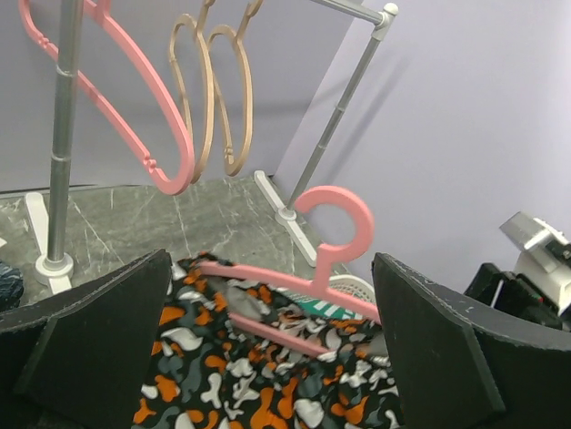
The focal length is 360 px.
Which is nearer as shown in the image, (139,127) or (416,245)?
(139,127)

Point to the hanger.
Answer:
(296,288)

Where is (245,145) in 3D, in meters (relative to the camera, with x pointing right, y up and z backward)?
(-0.045, 0.079, -0.409)

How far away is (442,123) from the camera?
76.8 cm

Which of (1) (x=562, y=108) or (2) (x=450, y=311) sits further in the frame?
(1) (x=562, y=108)

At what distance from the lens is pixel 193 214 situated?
876mm

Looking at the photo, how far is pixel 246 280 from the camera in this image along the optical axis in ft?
1.298

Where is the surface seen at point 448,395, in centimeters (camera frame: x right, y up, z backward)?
(3.7, -4.1, -8.0)

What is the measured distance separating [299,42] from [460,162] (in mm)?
467

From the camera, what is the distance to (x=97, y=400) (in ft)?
0.300

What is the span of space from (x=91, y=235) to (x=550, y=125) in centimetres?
89.2

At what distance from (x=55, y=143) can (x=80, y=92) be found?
0.255 m

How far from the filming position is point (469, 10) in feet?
2.275

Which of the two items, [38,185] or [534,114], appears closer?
[534,114]

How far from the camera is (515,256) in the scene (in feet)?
2.317

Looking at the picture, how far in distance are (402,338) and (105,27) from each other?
1.436 ft

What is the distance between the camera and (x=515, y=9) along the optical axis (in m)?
0.638

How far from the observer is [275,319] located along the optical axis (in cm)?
40.2
